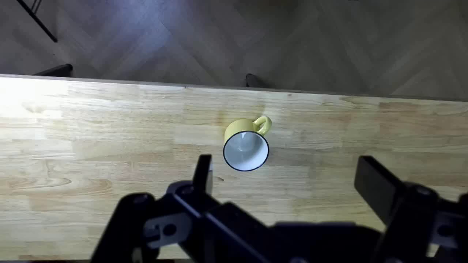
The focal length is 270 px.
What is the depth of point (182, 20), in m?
1.226
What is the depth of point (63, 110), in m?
0.580
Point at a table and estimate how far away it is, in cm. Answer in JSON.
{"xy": [109, 146], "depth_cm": 62.2}
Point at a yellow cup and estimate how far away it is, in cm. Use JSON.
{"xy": [245, 148], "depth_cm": 64.1}
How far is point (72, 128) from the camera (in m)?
0.599
